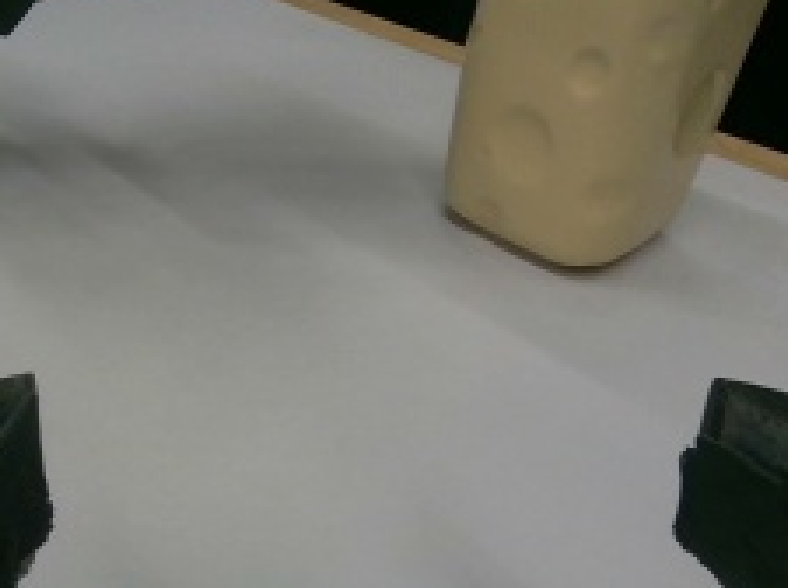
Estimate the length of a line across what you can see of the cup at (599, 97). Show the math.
Real size: about 9.5 cm
Edge pixels: (465, 73), (717, 119)
Size in the image = sqrt((717 - 465)^2 + (119 - 73)^2) = 256 px
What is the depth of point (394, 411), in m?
0.24
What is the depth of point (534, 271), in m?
0.31
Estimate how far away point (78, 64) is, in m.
0.47
